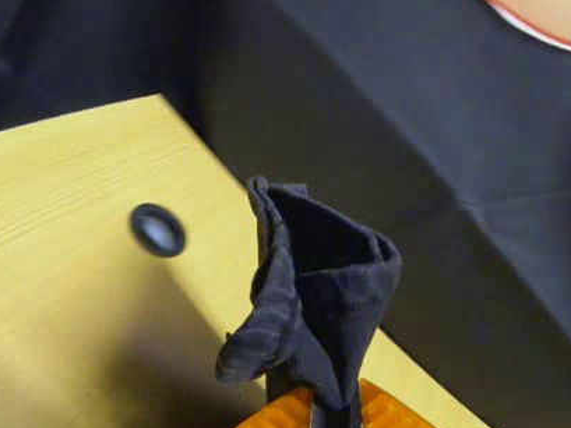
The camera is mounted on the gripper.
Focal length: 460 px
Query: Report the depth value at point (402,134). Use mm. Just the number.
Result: 408
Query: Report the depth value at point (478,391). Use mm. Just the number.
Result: 500
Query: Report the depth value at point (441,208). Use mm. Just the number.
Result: 422
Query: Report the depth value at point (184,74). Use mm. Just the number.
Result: 510
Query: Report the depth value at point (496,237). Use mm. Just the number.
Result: 409
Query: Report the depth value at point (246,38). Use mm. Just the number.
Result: 440
